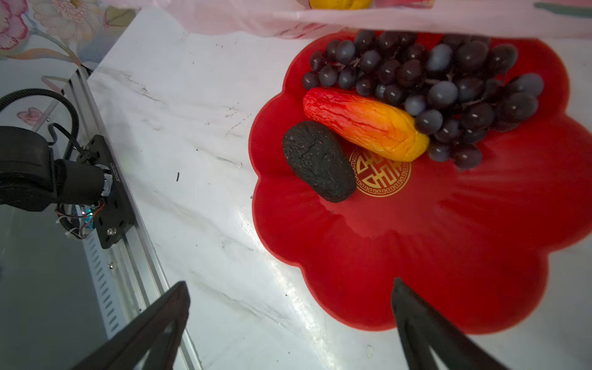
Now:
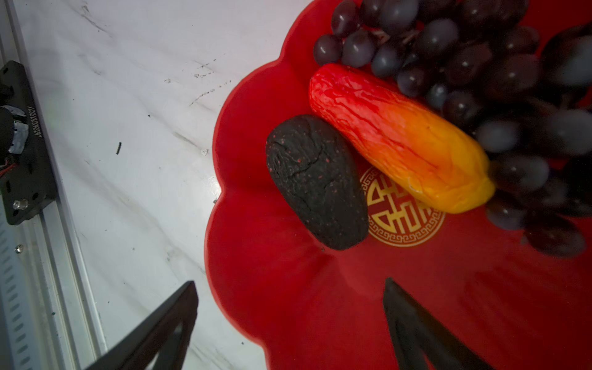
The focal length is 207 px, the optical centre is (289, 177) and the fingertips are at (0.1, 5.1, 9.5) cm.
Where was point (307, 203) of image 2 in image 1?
[313, 172]
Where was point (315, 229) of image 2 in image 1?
[321, 188]
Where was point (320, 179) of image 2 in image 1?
[318, 154]
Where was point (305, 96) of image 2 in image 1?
[302, 110]
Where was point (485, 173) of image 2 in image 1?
[415, 128]
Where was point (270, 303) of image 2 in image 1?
[301, 246]
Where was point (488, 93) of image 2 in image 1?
[401, 83]
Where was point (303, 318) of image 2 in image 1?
[325, 253]
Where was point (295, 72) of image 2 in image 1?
[293, 97]
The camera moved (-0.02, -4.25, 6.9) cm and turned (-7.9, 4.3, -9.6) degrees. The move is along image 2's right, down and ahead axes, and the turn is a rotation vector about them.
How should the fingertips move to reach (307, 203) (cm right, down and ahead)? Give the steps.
In image 1: (313, 172)
Lens distortion: small
With the camera's turn undone = (313, 172) rotated by (7.9, -4.3, 9.6) degrees = (300, 146)
Shift in y = 146 − 203 = -57 px
Pixels from centre = 146 − 177 = -31 px
Depth = (focal length × move down − pixels from centre × move ahead) ÷ shift = (207 × (-4.25) − (-31) × 6.9) ÷ (-57) = (-879.75 − (-213.9)) ÷ (-57) = -665.85 ÷ (-57) = 11.7 cm
Right of the camera = (x − centre x) × depth ÷ focal length = (307 − 289) × 11.7 ÷ 207 = 1.0 cm
Down from the camera = (y − centre y) × depth ÷ focal length = (203 − 177) × 11.7 ÷ 207 = 1.5 cm
From the fingertips = (right, down, depth) − fingertips = (1.0, 1.5, 11.7) − (0.1, 5.1, 9.5) = (0.9, -3.6, 2.2) cm
Would closing now pinch that exact spot? no
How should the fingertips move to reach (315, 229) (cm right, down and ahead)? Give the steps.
In image 1: (321, 188)
Lens distortion: small
With the camera's turn undone = (321, 188) rotated by (7.9, -4.3, 9.6) degrees = (305, 163)
Shift in y = 163 − 229 = -66 px
Pixels from centre = 163 − 177 = -14 px
Depth = (focal length × move down − pixels from centre × move ahead) ÷ shift = (207 × (-4.25) − (-14) × 6.9) ÷ (-66) = (-879.75 − (-96.6)) ÷ (-66) = -783.15 ÷ (-66) = 11.9 cm
Right of the camera ≈ 1.5 cm
Down from the camera ≈ 2.8 cm
From the fingertips = (right, down, depth) − fingertips = (1.5, 2.8, 11.9) − (0.1, 5.1, 9.5) = (1.4, -2.3, 2.4) cm
Would closing now pinch that exact spot? no
